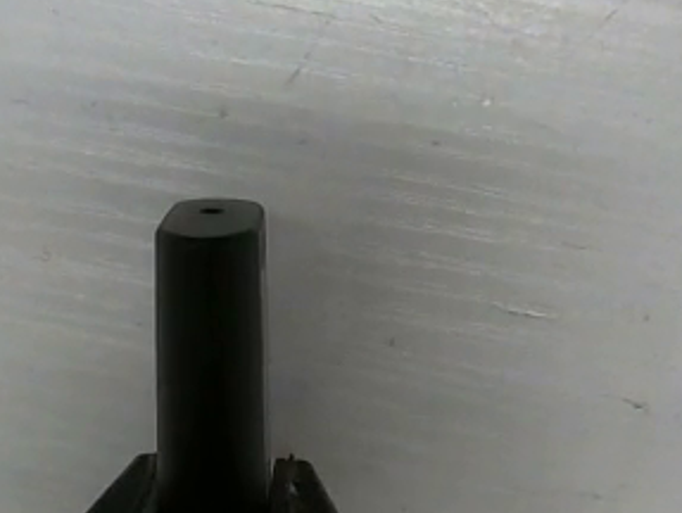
If I drew a straight line from the spot at pixel [58, 32] to the spot at pixel [117, 224], how long would it be?
[1] 1.5 centimeters
[2] 5.9 centimeters
[3] 11.6 centimeters
[4] 3.0 centimeters
[4] 3.0 centimeters
Quick one: depth of the spot at pixel [117, 224]?
[1] 14.7 centimeters
[2] 9.8 centimeters
[1] 14.7 centimeters
What's the 3D distance the spot at pixel [345, 433] to the spot at pixel [471, 374]? Answer in centimetres.
2.3 centimeters
Tell me the distance between the spot at pixel [431, 290] and the spot at pixel [661, 333].
[1] 6.2 centimeters
[2] 3.7 centimeters
[2] 3.7 centimeters
